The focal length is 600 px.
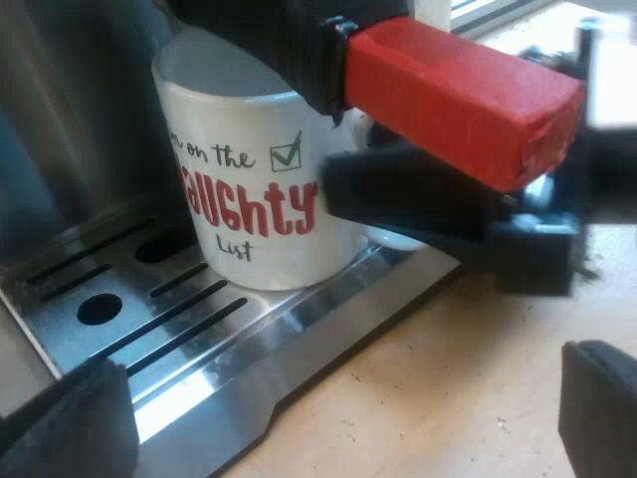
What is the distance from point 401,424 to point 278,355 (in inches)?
2.76

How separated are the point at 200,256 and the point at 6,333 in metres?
0.087

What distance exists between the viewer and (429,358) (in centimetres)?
30.3

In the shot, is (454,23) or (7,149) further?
(454,23)

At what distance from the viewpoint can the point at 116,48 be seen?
0.271 m

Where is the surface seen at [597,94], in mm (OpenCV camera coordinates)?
(76, -45, 171)

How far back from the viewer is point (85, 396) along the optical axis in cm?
10.1

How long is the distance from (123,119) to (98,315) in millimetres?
96

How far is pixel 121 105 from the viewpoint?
0.944 feet

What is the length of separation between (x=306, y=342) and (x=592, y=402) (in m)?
0.164

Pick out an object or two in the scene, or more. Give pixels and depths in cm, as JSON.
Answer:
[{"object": "wooden table", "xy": [448, 398], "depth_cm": 28.5}, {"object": "espresso machine", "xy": [60, 129], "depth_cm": 27.4}, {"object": "mug", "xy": [249, 189], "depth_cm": 23.0}, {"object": "drip tray", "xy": [109, 349], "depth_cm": 24.6}]

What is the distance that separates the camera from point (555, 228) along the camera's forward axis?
0.145 metres

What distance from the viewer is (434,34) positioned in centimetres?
12.9

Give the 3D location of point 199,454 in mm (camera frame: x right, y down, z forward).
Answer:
(-50, 80, 241)

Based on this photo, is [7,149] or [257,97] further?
[7,149]

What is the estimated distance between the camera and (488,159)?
112 mm

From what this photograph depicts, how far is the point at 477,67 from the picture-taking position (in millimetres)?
118

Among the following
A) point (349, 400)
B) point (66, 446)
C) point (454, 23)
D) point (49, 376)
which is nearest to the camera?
point (66, 446)
